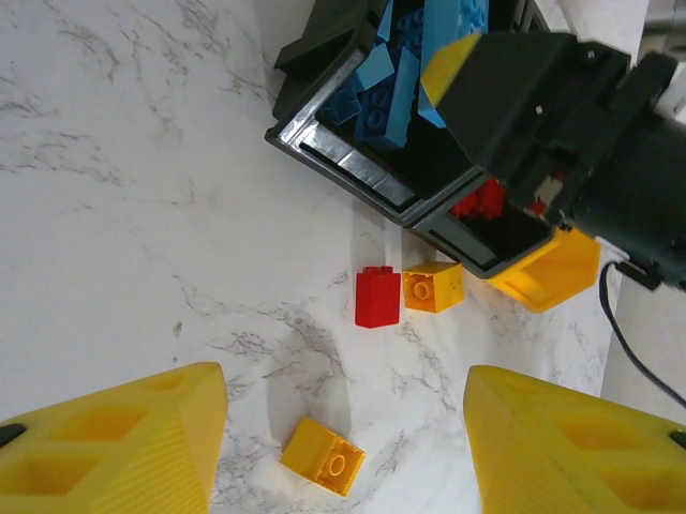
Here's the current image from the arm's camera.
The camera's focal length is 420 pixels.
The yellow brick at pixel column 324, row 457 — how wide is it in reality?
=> Approx. 32mm
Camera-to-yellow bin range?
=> Approx. 438mm
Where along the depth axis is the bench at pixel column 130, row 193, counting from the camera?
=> Approx. 200mm
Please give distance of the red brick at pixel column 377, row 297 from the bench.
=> Approx. 172mm
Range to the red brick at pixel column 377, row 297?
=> Approx. 299mm
